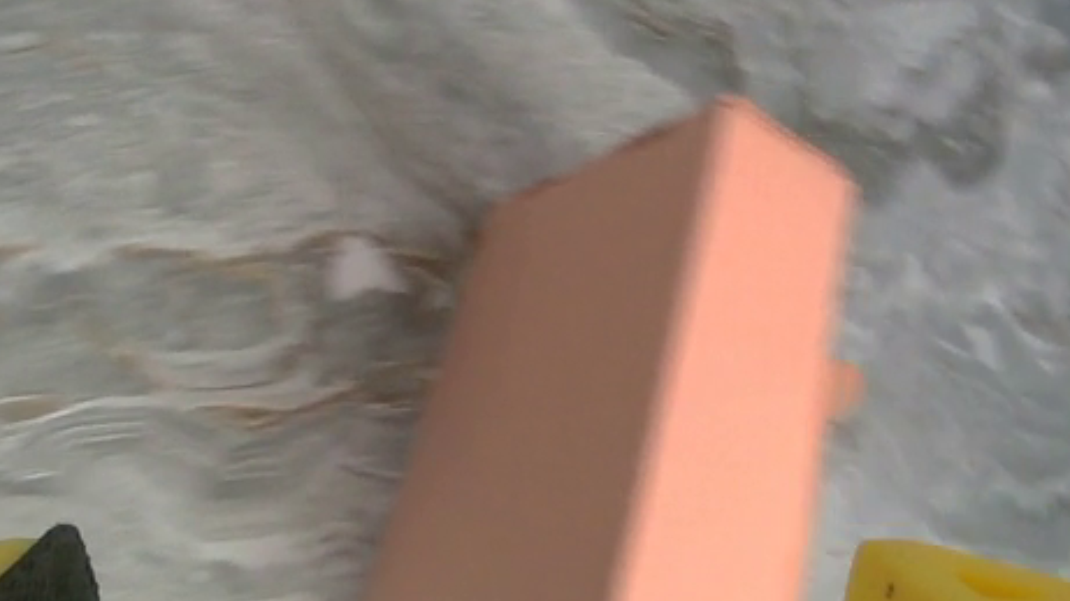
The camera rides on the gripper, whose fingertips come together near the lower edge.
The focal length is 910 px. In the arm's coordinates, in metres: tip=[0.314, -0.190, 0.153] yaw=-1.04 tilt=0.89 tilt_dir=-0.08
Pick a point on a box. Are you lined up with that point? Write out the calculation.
Box: pixel (623, 460)
Where the gripper would land if lowered vertically: (99, 527)
Offset right in the picture: about 0.074 m
Offset up in the picture: about 0.015 m
Picture right, in the arm's axes = (cos(yaw), sin(yaw)) = (cos(-1.04), sin(-1.04)) = (0.506, -0.862)
Picture up, in the arm's axes = (-sin(yaw), cos(yaw)) = (0.862, 0.506)
Move = offset right * picture right + offset up * picture up = 0.074 * (0.506, -0.862) + 0.015 * (0.862, 0.506) = (0.050, -0.056) m
Goal = tip + move = (0.314, -0.190) + (0.050, -0.056) = (0.364, -0.246) m
Length of the move = sqrt(0.050^2 + (-0.056)^2) = 0.075 m
Lined up (within 0.02 m)? 0.075 >= 0.02, so no
